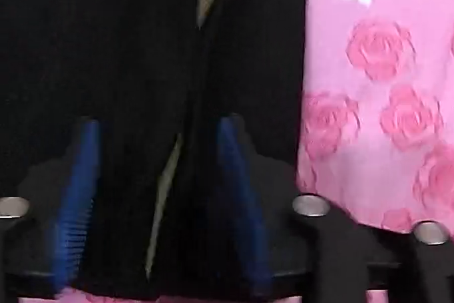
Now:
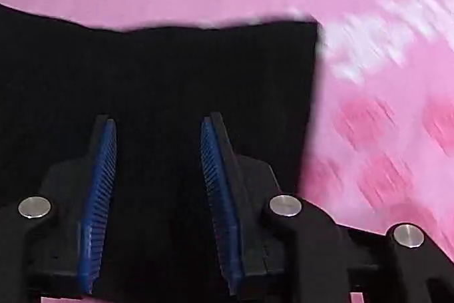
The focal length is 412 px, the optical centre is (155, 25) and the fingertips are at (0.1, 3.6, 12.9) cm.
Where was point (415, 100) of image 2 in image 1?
[436, 22]
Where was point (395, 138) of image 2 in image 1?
[418, 66]
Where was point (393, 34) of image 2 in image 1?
out of view
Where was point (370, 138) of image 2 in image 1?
[388, 67]
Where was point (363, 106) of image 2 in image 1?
[377, 31]
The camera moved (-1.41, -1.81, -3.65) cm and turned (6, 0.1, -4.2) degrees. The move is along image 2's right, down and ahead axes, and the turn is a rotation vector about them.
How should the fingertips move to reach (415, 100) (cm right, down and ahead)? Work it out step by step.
Match in image 1: (436, 22)
Lens distortion: large, but it mostly cancels out here
With the camera's turn undone = (436, 22) rotated by (-6, -0.1, 4.2) degrees = (435, 86)
Disparity in x = 435 - 415 = 20 px
Pixels from centre = 435 - 155 = 280 px
Depth = (focal length * move right - pixels from centre * move ahead) / disparity = (412 * (-1.41) - 280 * (-3.65)) / 20 = (-580.92 - (-1022)) / 20 = 441.08 / 20 = 22.1 cm
Right of the camera: about 16.7 cm
Down from the camera: about 4.7 cm
From the fingertips = (right, down, depth) - fingertips = (16.7, 4.7, 22.1) - (0.1, 3.6, 12.9) = (16.6, 1.1, 9.2) cm
Would the fingertips close on that exact spot? no
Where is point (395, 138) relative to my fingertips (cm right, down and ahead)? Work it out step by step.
Match in image 1: (418, 66)
Lens distortion: too large to triangulate
Estimated depth: about 20.3 cm
Right of the camera: about 14.0 cm
Down from the camera: about 6.6 cm
From the fingertips = (right, down, depth) - fingertips = (14.0, 6.6, 20.3) - (0.1, 3.6, 12.9) = (13.9, 3.0, 7.4) cm
Would the fingertips close on that exact spot? no
